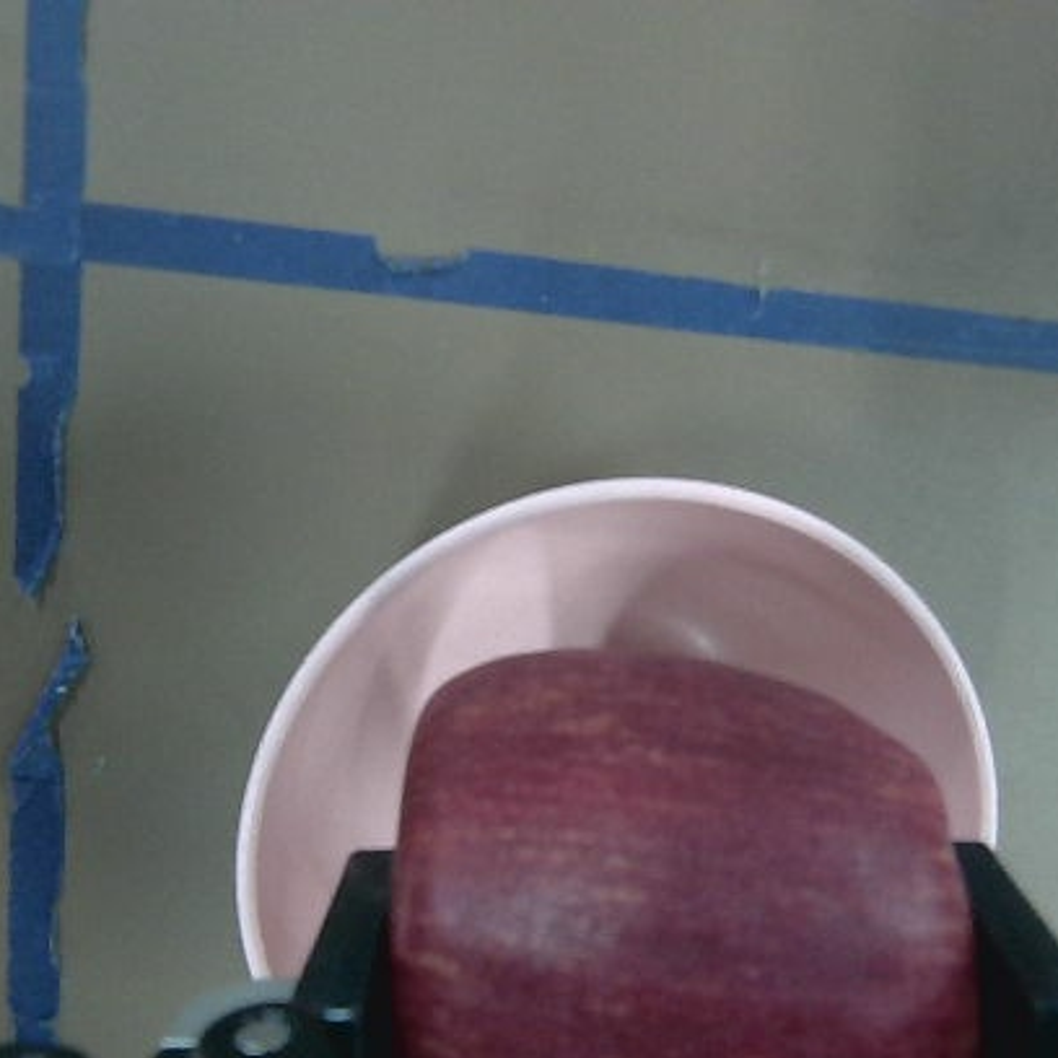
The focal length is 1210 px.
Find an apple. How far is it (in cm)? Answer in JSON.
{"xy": [688, 984], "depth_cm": 12.2}
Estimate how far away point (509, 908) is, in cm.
12.4
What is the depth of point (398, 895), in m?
0.131
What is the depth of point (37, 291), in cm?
20.5
